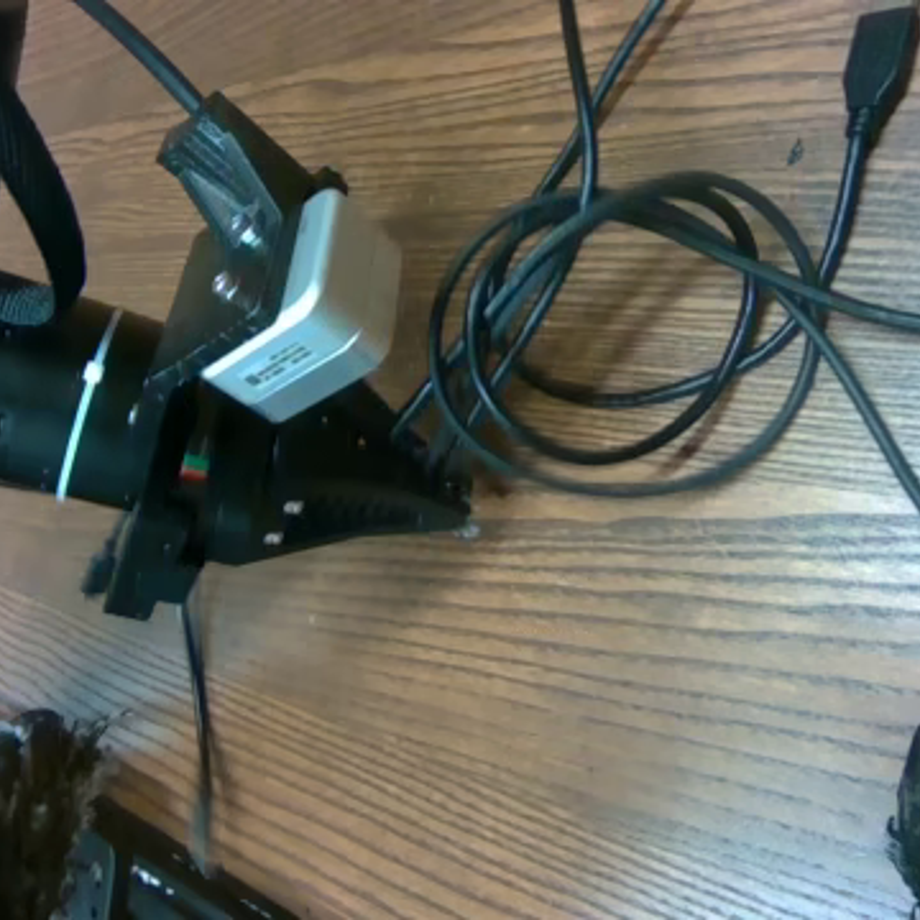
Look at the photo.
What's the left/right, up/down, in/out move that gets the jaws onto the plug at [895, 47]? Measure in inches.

In the end effector's own frame, reaching the plug at [895, 47] takes a move of 4.3 inches right, 3.1 inches up and 7.4 inches forward.

